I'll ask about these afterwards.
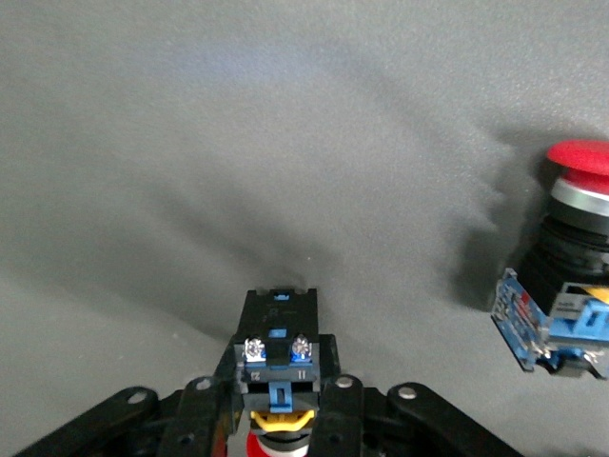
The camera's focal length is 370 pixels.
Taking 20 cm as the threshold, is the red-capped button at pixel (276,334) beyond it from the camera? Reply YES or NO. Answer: NO.
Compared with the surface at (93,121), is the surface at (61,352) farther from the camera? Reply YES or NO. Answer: YES.
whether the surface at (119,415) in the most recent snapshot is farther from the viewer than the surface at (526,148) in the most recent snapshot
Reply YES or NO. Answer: NO.
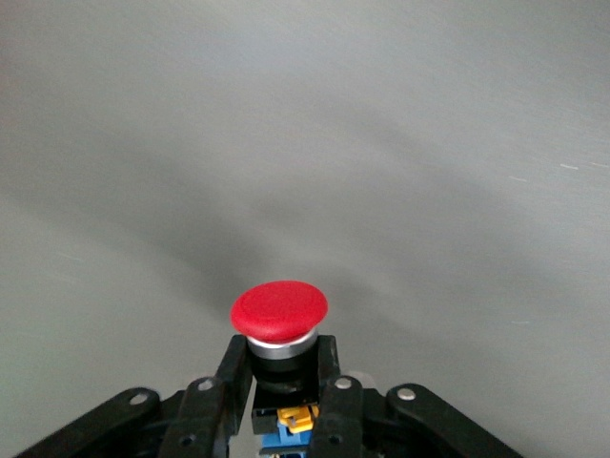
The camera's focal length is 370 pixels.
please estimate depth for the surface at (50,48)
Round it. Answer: 20 cm.
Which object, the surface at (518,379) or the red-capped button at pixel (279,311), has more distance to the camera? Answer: The surface at (518,379).
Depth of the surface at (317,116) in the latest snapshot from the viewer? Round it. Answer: 20 cm.
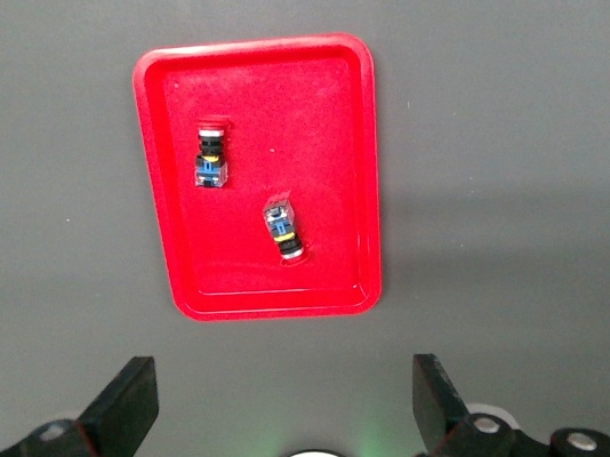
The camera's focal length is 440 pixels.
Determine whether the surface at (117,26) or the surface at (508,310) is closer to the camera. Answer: The surface at (117,26).
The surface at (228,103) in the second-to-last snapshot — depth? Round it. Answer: 20 cm.
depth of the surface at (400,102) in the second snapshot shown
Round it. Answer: 19 cm.
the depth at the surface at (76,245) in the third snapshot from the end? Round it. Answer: 16 cm.
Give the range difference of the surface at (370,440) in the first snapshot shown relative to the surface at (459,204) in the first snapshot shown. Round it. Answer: -4 cm.
